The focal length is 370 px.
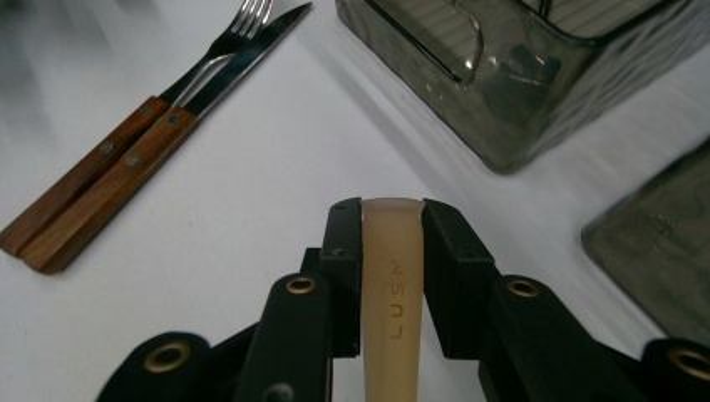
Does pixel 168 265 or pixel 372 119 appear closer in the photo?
pixel 168 265

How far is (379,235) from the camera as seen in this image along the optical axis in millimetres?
88

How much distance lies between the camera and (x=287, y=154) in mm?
182

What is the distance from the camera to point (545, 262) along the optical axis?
15.1 cm

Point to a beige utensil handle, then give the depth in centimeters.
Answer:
(394, 293), 8.5 centimeters

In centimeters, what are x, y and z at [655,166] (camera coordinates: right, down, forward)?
(14.1, -1.6, 17.0)

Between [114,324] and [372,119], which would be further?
[372,119]

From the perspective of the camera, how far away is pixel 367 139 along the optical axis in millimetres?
183

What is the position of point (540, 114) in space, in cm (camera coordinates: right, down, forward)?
(6.8, -3.2, 13.3)

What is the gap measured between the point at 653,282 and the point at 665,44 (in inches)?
3.76

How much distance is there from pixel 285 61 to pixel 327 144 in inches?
2.61

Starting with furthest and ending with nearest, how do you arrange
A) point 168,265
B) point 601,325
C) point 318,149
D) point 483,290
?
point 318,149, point 168,265, point 601,325, point 483,290

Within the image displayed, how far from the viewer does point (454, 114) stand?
0.173m

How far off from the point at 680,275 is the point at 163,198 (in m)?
0.209

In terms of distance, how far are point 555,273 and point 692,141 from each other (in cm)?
10.3

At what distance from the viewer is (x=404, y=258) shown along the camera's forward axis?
8.6 centimetres

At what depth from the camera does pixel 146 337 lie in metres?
0.147

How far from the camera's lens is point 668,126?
0.587 feet
